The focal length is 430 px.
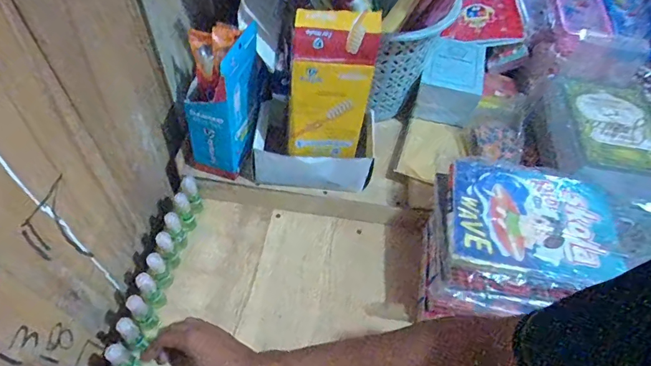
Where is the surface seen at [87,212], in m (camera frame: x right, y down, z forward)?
(-0.286, 0.036, 0.520)

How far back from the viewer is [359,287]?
632 mm

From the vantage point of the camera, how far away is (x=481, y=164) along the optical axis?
617 mm

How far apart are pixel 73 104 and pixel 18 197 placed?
11.9 centimetres

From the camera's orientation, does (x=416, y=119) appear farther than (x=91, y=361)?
Yes

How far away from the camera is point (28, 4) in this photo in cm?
38.7

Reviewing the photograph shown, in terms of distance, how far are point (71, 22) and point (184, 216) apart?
0.947 feet

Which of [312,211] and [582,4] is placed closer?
[312,211]

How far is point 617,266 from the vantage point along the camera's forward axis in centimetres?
53.3

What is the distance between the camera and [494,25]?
88.0 cm

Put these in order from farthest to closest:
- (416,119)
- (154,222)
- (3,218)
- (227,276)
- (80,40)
1. (416,119)
2. (154,222)
3. (227,276)
4. (80,40)
5. (3,218)

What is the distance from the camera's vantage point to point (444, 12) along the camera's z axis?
691 millimetres

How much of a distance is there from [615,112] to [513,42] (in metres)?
0.253

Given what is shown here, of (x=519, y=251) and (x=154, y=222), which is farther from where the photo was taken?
(x=154, y=222)

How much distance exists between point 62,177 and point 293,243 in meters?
0.321

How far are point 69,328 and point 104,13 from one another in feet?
1.185

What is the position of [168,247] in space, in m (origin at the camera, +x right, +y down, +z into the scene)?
(-0.210, 0.086, 0.579)

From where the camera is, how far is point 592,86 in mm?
718

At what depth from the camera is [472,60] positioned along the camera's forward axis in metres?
0.812

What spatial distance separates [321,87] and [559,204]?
1.189ft

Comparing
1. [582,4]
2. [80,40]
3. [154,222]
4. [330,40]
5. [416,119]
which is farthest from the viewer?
[582,4]

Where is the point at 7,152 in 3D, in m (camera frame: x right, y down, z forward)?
(-0.284, -0.028, 0.387)

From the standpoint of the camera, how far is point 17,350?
41.4cm
